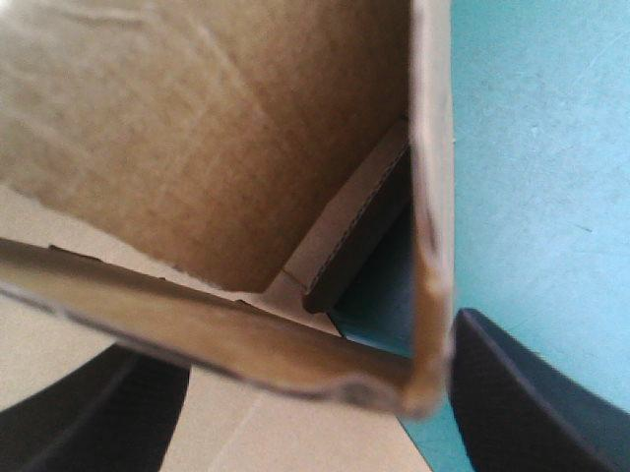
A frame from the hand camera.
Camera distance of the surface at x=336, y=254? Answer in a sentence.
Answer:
The depth of the surface at x=336, y=254 is 234 mm.
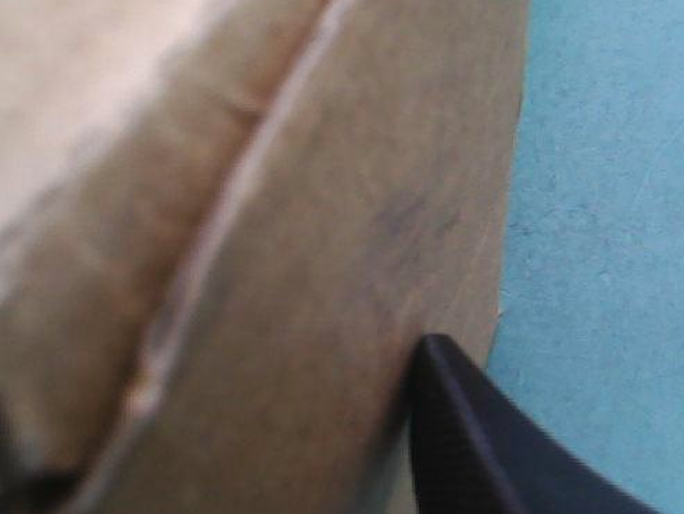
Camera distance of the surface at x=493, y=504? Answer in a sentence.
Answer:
The depth of the surface at x=493, y=504 is 77 mm.
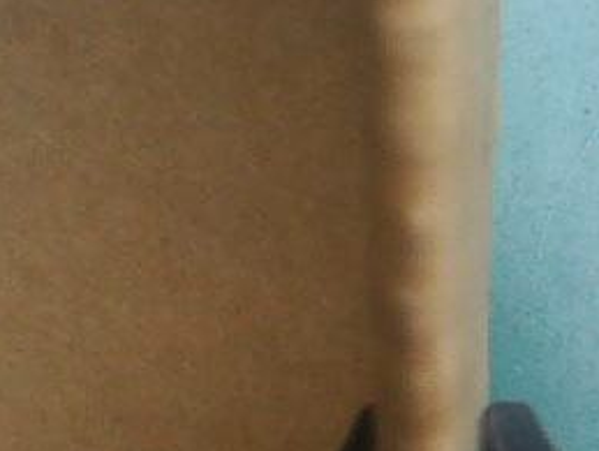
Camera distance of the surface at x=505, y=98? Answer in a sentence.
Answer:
The depth of the surface at x=505, y=98 is 402 mm.
